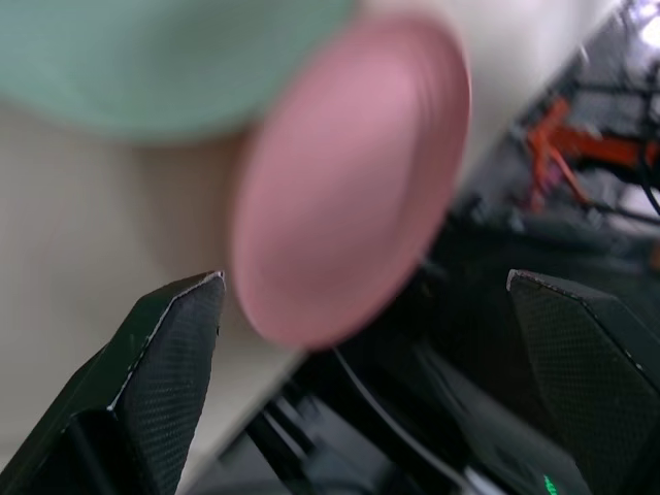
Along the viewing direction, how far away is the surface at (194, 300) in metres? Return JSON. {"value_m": 0.084}
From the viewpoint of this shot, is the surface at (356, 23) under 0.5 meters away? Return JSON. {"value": true}
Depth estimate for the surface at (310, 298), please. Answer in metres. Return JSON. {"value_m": 0.248}
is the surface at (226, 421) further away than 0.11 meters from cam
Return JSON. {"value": true}
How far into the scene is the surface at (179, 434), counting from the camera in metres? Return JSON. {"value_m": 0.074}
